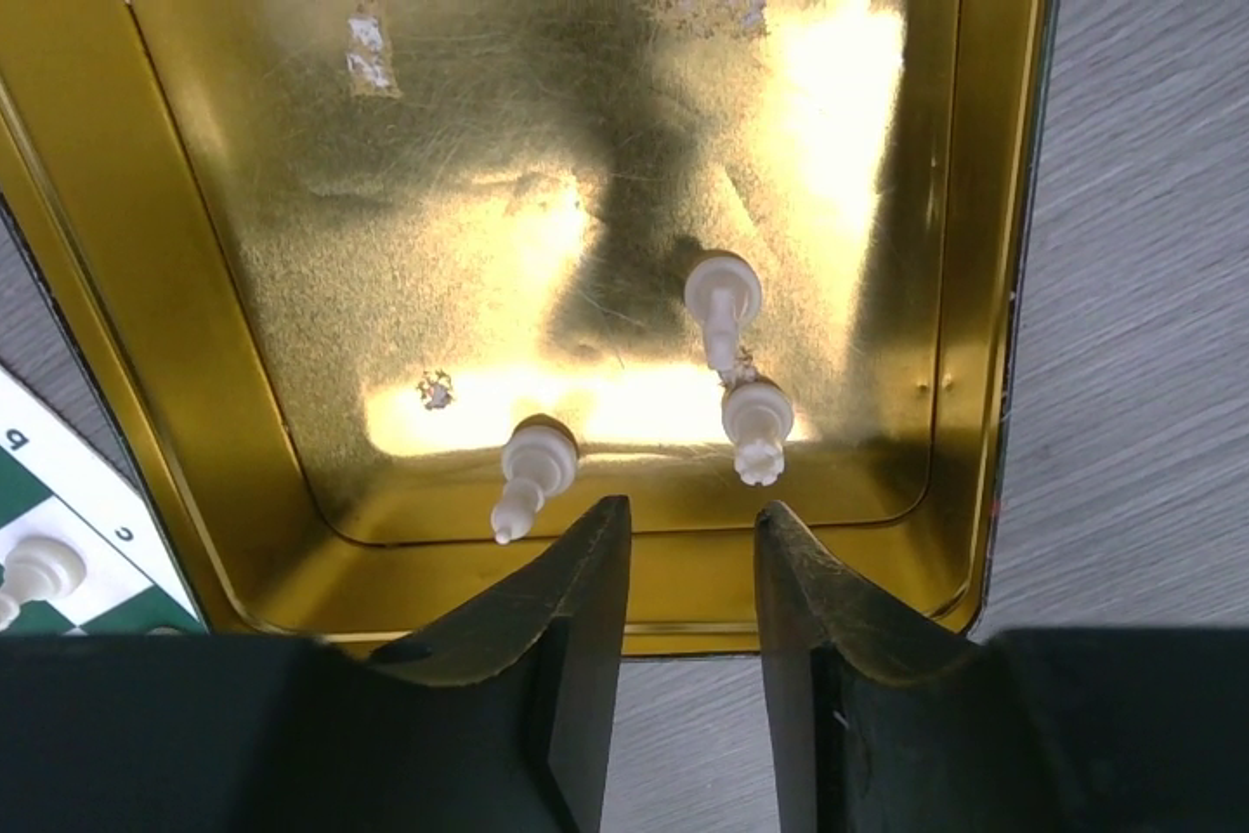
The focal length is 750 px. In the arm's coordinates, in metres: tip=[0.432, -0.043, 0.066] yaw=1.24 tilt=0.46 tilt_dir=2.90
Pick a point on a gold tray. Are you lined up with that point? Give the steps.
Gold tray: at (351, 195)
Going straight down, the gripper lands at: (698, 420)
Gap right in the image: about -0.079 m
Gap up in the image: about 0.057 m
Image right, in the arm's axes = (cos(yaw), sin(yaw)) = (cos(1.24), sin(1.24)) = (0.325, 0.946)
Image up, in the arm's axes = (-sin(yaw), cos(yaw)) = (-0.946, 0.325)
Move = gap right * image right + gap up * image up = -0.079 * (0.325, 0.946) + 0.057 * (-0.946, 0.325) = (-0.080, -0.056) m
Target = tip + move = (0.432, -0.043) + (-0.080, -0.056) = (0.352, -0.099) m
Distance to move = sqrt((-0.080)^2 + (-0.056)^2) = 0.098 m
Lined up (within 0.02 m)? 0.098 >= 0.02, so no
